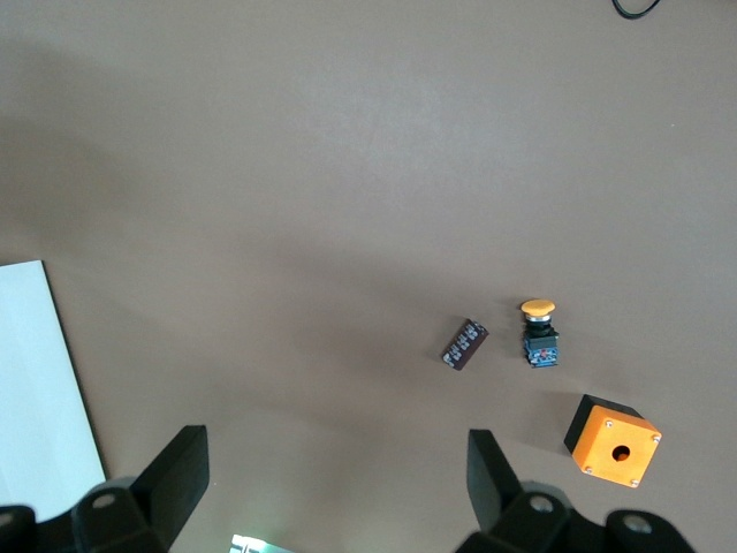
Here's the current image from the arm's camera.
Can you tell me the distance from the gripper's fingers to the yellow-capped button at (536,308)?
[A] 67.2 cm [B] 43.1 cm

B

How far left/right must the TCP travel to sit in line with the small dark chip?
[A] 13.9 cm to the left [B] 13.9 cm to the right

B

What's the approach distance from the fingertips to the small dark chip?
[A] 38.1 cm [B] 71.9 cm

A

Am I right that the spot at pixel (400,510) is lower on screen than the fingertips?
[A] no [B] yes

B

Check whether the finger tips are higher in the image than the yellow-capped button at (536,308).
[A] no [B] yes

A

